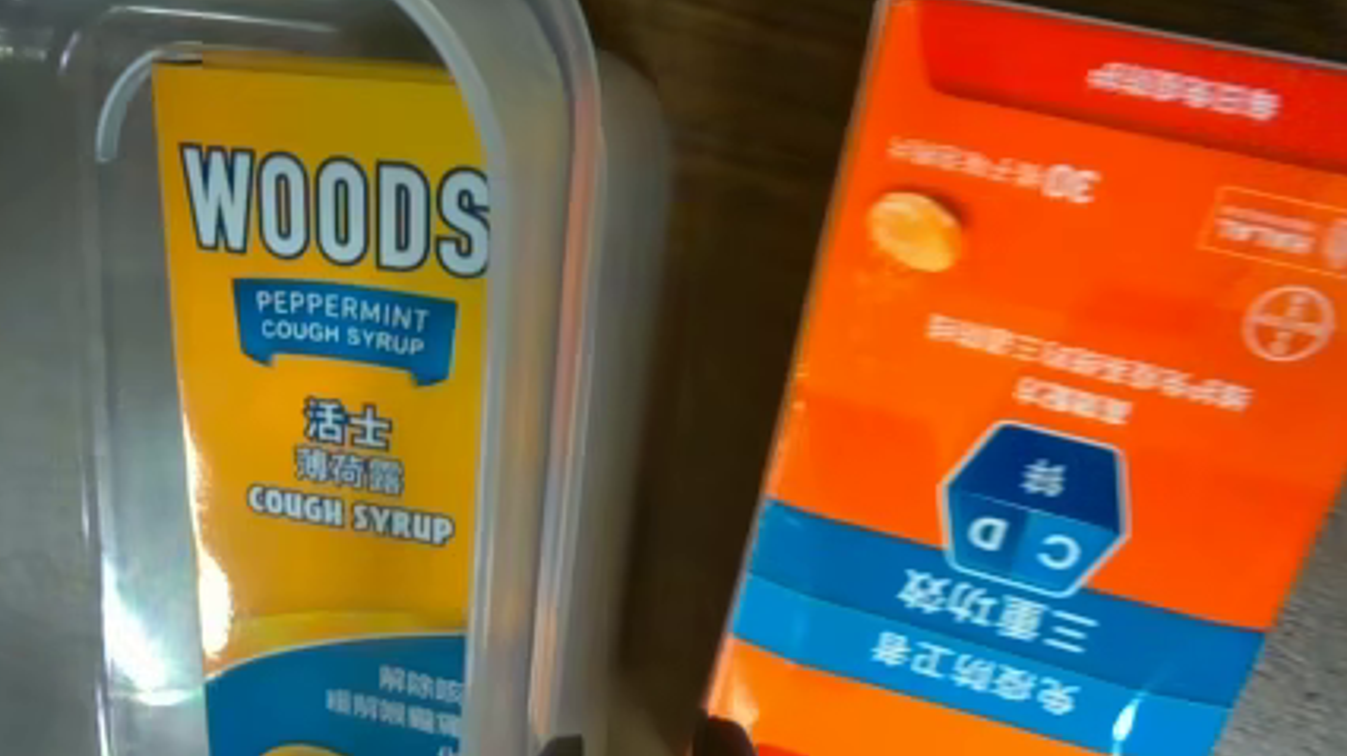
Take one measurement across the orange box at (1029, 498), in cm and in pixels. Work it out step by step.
Physical span ≈ 6.5 cm
Endpoints: (780, 437), (1299, 565)
Apparent span = √((1299 - 780)² + (565 - 437)²) = 535 px
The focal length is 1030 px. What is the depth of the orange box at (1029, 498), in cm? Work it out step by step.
Distance = focal length · physical span / apparent span = 1030 · 6.5 / 535 = 12.5 cm
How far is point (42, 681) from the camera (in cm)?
24.1
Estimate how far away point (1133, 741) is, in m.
0.136
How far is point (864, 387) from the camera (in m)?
0.131
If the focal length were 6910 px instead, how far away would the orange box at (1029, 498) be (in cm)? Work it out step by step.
Distance = focal length · physical span / apparent span = 6910 · 6.5 / 535 = 84.0 cm
